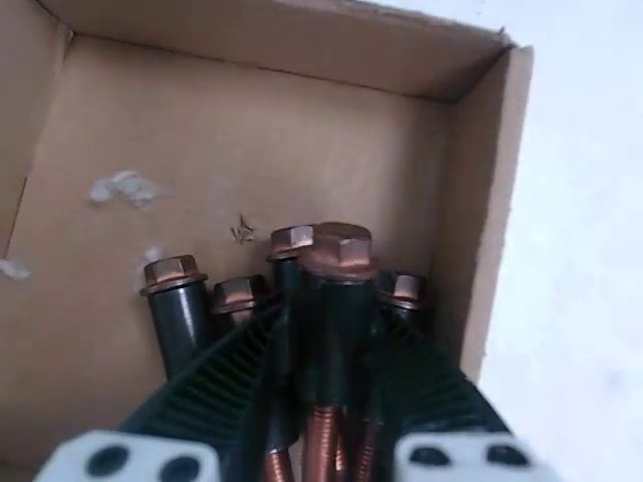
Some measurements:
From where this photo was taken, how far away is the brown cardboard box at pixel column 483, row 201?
11.4 centimetres
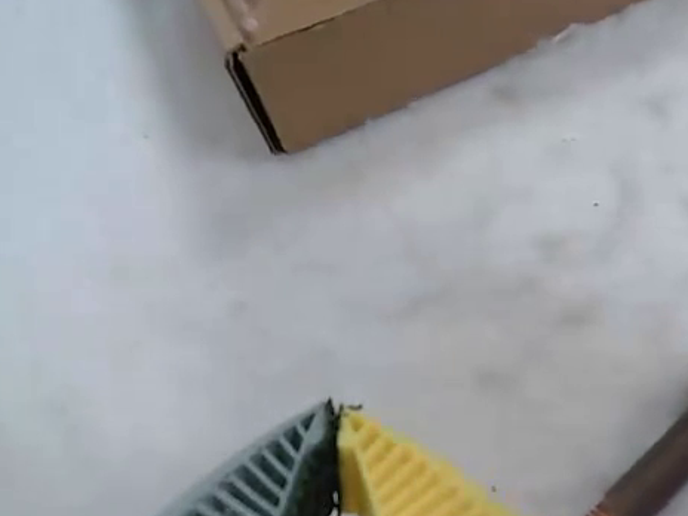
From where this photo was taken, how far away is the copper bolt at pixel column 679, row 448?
14.6 centimetres
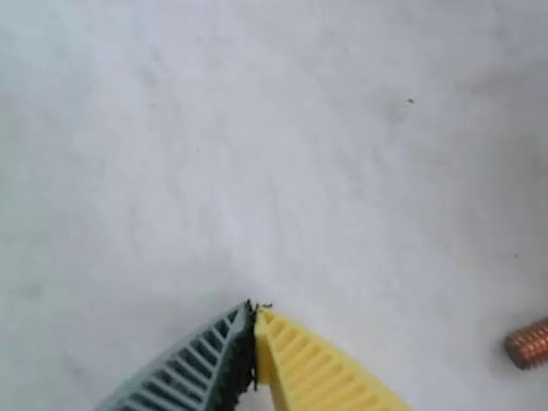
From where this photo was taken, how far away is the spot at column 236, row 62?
16.3 centimetres
